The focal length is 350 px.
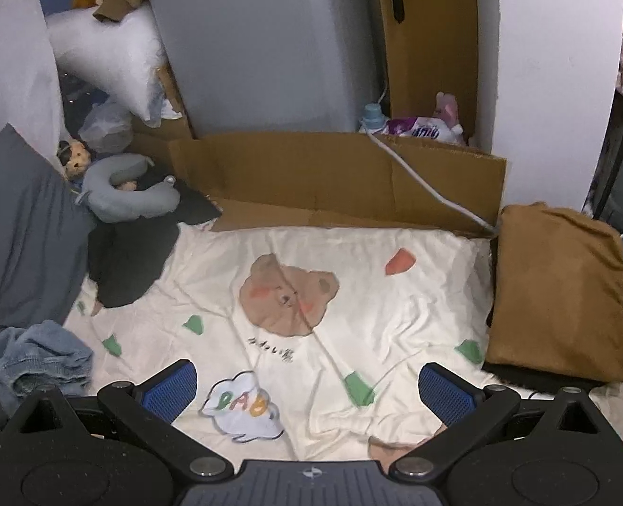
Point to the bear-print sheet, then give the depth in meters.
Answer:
[365, 282], 0.718 meters

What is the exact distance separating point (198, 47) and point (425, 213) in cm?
68.3

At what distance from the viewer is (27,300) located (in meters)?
0.681

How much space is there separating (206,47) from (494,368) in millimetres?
919

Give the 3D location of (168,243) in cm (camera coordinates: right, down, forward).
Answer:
(-35.6, -2.8, 83.5)

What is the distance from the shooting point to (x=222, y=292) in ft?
2.505

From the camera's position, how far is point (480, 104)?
763mm

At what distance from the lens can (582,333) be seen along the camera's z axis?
447 millimetres

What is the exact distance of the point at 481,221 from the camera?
2.298 feet

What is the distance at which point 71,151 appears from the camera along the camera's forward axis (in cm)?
83.9

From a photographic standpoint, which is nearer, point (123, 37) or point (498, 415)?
point (498, 415)

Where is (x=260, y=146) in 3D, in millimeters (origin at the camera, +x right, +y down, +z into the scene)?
(-130, -272, 867)

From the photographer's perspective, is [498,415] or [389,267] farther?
[389,267]

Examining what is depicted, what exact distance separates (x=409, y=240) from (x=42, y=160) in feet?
3.229

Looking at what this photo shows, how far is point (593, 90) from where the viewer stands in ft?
1.401

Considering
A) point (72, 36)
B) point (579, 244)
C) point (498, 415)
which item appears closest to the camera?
point (498, 415)

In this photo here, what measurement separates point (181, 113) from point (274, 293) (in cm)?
57.9

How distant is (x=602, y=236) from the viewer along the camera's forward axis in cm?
51.0
